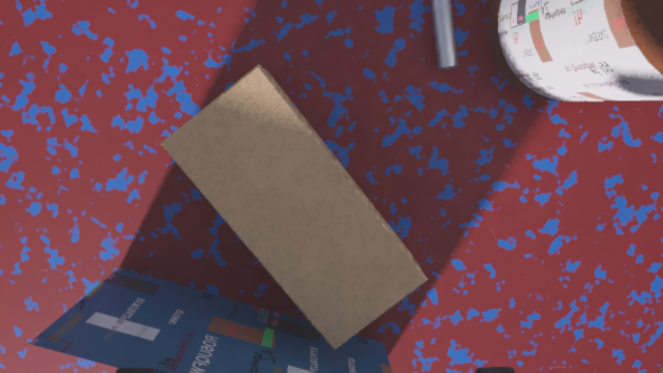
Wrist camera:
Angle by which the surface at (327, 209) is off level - 0 deg
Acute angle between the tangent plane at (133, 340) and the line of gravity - 0 deg
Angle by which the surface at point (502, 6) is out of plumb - 0 deg
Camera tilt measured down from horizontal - 81 deg
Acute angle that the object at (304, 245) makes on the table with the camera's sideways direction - 52 deg
